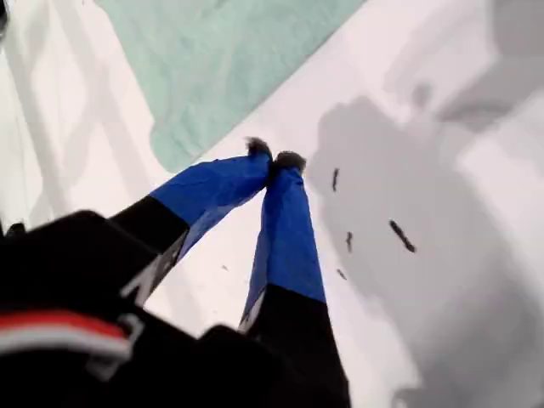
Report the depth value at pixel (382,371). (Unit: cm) Looks like 24.0 centimetres.
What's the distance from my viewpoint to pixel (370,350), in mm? Estimated at 244 millimetres.
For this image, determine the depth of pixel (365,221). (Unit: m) The camera is 0.238 metres from pixel (365,221).
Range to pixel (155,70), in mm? I'd estimate 346 millimetres.
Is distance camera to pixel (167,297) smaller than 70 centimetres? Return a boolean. true
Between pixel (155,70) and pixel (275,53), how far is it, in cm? It comes to 13.0 centimetres.
